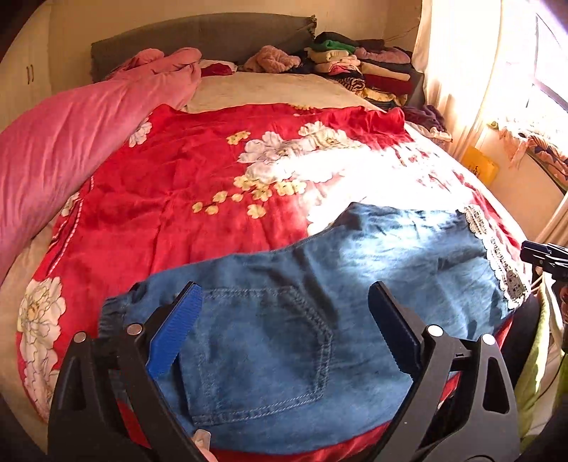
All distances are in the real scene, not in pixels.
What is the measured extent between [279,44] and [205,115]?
1614mm

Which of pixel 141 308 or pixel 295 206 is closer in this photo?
pixel 141 308

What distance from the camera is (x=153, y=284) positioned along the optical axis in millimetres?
139

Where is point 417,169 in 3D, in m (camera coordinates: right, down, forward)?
(0.302, -0.130, 0.413)

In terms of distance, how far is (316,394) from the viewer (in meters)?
0.130

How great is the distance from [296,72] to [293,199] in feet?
5.261

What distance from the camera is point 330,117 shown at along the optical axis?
48.7cm

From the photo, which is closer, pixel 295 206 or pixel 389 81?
pixel 295 206

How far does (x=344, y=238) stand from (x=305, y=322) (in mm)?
99

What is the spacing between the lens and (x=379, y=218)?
0.249 m

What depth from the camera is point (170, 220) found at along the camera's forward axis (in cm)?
24.9

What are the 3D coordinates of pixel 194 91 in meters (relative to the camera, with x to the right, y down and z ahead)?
(-0.400, -0.606, 0.788)

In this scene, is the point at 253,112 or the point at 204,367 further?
the point at 253,112

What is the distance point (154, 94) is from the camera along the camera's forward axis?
0.487 meters

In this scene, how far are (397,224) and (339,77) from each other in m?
1.681

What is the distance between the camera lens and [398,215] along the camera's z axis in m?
0.257

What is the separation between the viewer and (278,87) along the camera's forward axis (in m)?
0.935

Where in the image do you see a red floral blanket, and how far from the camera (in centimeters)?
[213, 185], 29.3 centimeters

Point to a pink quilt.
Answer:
[71, 142]
